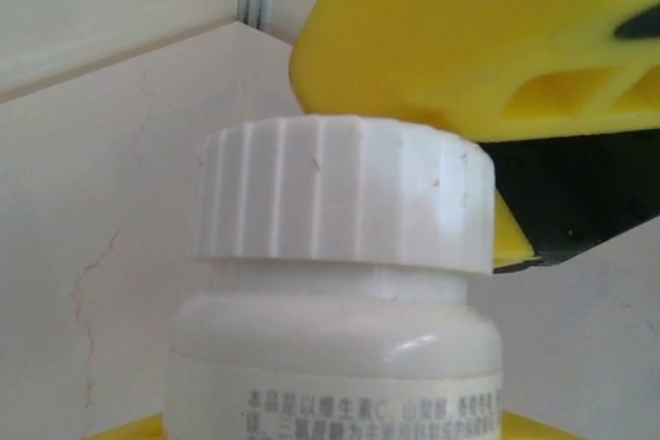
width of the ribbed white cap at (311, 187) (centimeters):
1.6
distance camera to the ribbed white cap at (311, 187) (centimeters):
5.1
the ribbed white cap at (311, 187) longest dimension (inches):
1.4
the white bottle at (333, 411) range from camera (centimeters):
4.6
